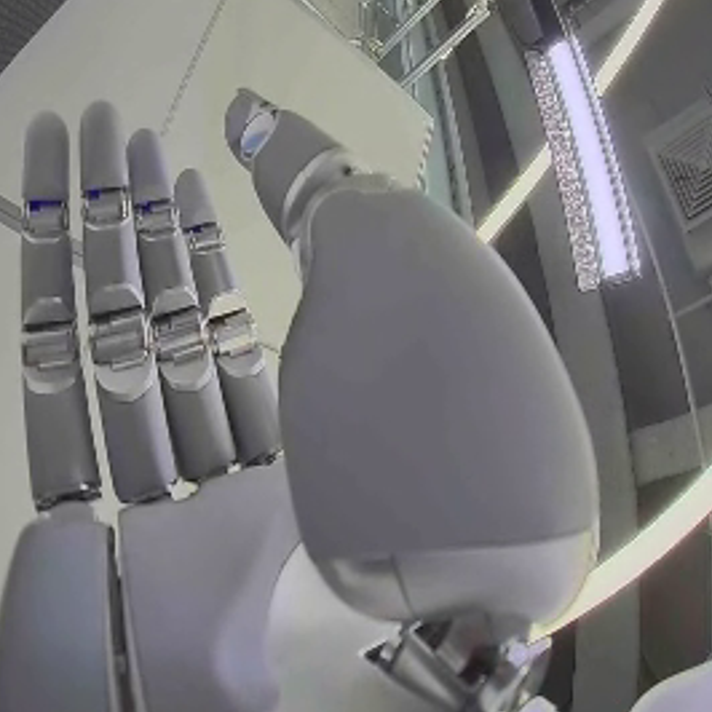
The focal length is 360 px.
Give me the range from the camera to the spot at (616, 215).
507 mm
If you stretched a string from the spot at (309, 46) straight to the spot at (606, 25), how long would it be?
2598 mm
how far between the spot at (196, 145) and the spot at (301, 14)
565 mm
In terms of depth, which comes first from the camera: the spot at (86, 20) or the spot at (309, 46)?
the spot at (86, 20)
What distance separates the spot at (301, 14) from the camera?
1069 mm
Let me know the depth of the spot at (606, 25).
1998 mm
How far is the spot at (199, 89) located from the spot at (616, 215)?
1244 mm
